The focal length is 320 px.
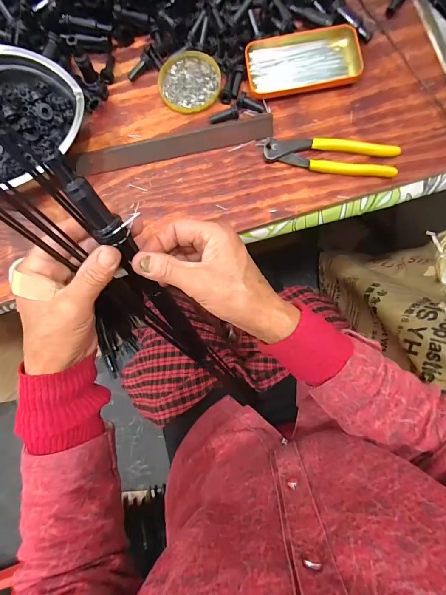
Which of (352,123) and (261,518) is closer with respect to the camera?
(261,518)

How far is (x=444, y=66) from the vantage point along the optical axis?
428 mm

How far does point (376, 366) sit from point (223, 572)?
191 mm

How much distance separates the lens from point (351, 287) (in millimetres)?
891

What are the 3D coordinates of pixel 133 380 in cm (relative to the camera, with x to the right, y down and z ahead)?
(-18.0, 16.7, 63.6)

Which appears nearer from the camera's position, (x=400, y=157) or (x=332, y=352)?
(x=332, y=352)

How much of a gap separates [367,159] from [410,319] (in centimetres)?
40.3

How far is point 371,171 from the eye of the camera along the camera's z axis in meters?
0.40

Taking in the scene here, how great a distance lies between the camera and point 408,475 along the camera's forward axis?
22.3cm

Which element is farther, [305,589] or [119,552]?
[119,552]

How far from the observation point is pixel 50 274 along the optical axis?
0.25m

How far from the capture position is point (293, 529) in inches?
9.04

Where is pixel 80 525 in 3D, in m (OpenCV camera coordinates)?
(-0.124, 0.199, 0.277)

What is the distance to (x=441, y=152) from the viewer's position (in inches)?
15.70

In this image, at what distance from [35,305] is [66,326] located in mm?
29

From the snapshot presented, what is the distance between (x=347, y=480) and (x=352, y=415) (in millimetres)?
56

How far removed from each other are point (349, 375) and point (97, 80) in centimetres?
49.9

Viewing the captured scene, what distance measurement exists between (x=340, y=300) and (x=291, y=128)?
670 mm

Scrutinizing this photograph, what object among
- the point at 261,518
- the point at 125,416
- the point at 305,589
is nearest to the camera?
the point at 305,589

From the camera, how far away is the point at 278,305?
259 mm

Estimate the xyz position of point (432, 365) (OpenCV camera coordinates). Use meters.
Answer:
(0.396, 0.128, 0.598)

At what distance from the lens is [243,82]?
0.43 m

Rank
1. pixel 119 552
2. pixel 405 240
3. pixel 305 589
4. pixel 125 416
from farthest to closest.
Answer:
pixel 125 416 > pixel 405 240 > pixel 119 552 > pixel 305 589
